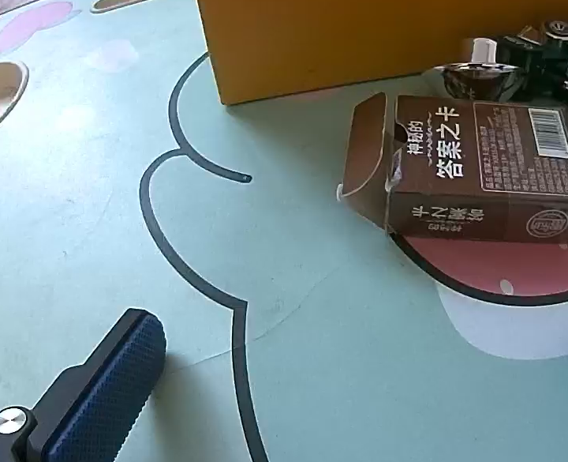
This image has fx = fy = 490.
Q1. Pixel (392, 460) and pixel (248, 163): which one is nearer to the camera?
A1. Pixel (392, 460).

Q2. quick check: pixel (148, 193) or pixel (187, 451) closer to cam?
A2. Pixel (187, 451).

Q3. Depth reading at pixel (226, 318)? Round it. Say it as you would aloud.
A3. Thirteen centimetres.

